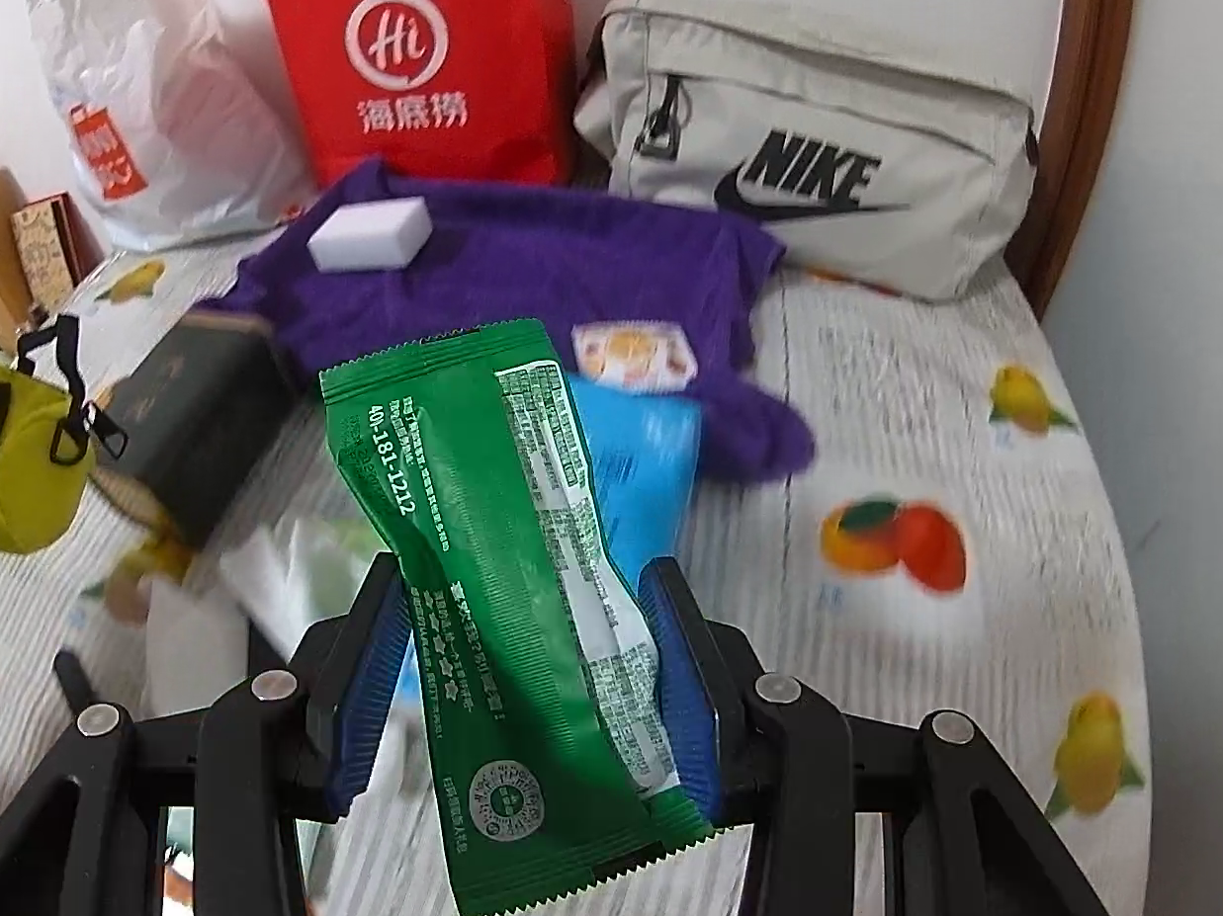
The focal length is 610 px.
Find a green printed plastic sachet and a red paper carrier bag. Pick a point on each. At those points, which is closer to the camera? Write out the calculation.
Green printed plastic sachet: pixel (456, 441), depth: about 12.3 cm
Red paper carrier bag: pixel (423, 22), depth: about 38.3 cm
Compare the depths: 12.3 < 38.3
Answer: green printed plastic sachet
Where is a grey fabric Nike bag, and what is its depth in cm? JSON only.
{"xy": [890, 164], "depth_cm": 33.4}
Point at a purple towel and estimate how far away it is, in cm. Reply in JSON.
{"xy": [566, 258], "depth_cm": 42.2}
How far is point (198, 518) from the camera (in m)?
0.28
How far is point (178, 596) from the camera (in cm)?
23.1
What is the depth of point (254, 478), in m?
0.32
